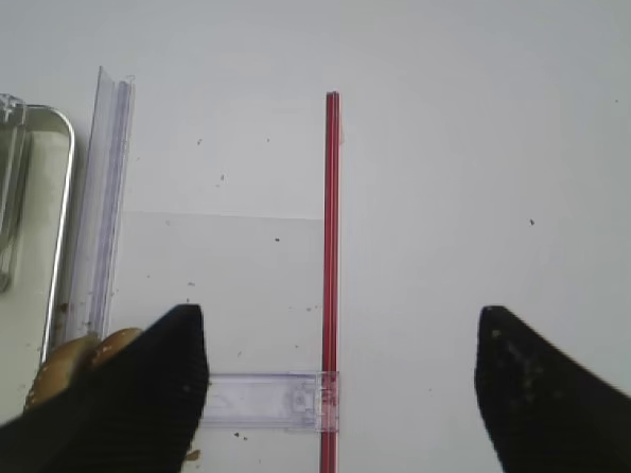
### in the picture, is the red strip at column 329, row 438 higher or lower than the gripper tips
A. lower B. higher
A

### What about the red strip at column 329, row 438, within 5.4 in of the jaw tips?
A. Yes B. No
B

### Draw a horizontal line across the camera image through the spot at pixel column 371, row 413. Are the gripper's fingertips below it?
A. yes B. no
B

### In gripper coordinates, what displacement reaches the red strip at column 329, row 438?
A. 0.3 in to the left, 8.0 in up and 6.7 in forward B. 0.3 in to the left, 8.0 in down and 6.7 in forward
B

